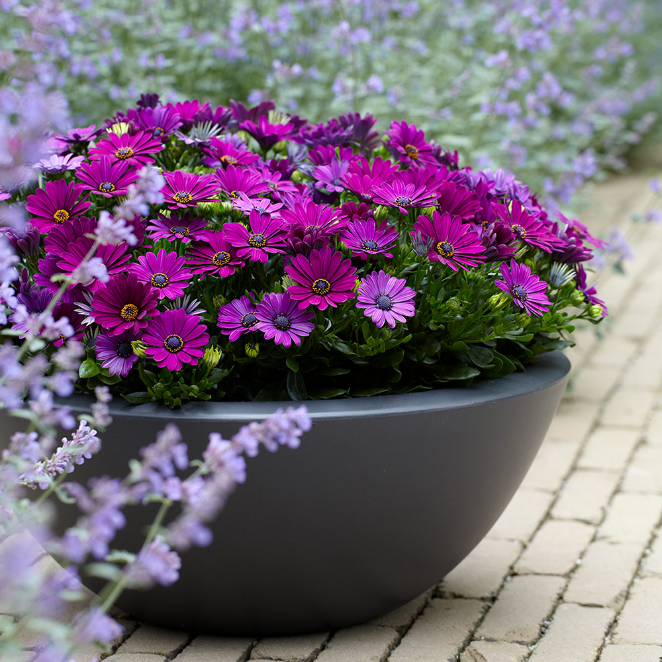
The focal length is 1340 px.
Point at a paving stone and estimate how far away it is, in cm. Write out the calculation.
Pixel: (521, 608)
Edge pixels: (485, 638), (559, 576)
Apparent size = √((559 − 485)² + (638 − 576)²) = 97 px
True size ≈ 11.1 cm
Distance = focal length × true size ÷ apparent size = 1340 × 11.1 ÷ 97 = 153.3 cm
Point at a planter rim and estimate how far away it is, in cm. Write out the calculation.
Pixel: (353, 406)
Edge pixels: (75, 410), (568, 371)
Apparent size = √((568 − 75)² + (410 − 371)²) = 495 px
True size ≈ 48.0 cm
Distance = focal length × true size ÷ apparent size = 1340 × 48.0 ÷ 495 = 129.9 cm
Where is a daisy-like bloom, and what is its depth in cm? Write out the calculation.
Pixel: (128, 148)
Edge pixels: (89, 149), (163, 147)
Apparent size = √((163 − 89)² + (149 − 147)²) = 74 px
True size ≈ 7.8 cm
Distance = focal length × true size ÷ apparent size = 1340 × 7.8 ÷ 74 = 141.2 cm
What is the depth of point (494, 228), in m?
1.356
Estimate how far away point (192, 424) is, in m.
1.265
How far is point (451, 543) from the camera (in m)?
1.418
